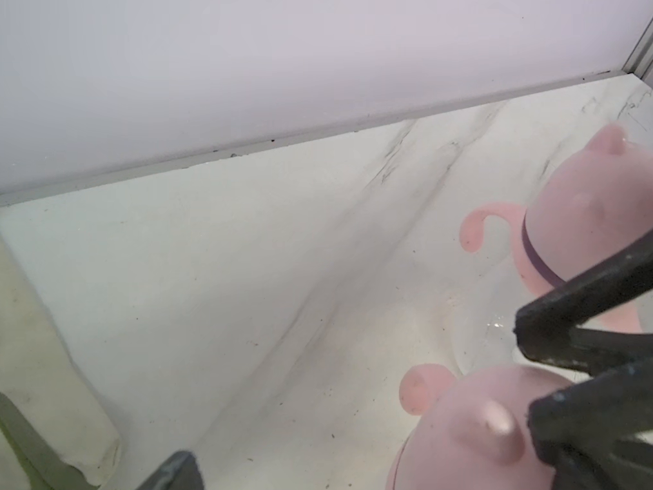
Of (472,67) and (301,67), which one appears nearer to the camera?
(301,67)

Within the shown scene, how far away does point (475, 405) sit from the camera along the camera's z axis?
106 mm

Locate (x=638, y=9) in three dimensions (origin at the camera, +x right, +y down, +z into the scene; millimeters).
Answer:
(458, -324, 570)

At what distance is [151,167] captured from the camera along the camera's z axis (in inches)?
16.37

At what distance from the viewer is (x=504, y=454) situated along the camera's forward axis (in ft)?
0.327

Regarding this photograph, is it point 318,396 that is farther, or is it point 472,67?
point 472,67

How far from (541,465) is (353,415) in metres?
0.199

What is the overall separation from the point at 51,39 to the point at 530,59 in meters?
0.526

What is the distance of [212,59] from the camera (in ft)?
1.258

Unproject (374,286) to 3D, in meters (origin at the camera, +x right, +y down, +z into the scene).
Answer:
(0.040, 0.031, 0.350)

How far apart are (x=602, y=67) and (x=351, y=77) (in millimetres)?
461

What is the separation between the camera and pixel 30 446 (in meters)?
0.261

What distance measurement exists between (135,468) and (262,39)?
0.316 meters

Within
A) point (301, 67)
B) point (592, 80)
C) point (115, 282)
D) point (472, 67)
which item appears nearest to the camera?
point (115, 282)

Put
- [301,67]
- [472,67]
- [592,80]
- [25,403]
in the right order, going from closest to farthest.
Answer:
[25,403]
[301,67]
[472,67]
[592,80]

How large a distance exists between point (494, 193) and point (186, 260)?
294mm

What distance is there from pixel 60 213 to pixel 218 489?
0.236 metres

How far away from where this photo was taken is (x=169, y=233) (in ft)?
1.203

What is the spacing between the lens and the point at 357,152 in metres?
0.445

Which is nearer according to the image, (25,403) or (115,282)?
(25,403)

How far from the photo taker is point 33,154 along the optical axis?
384mm

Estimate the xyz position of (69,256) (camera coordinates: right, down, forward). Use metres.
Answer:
(-0.183, 0.007, 0.347)

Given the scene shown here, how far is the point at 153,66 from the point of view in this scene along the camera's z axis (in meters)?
0.370
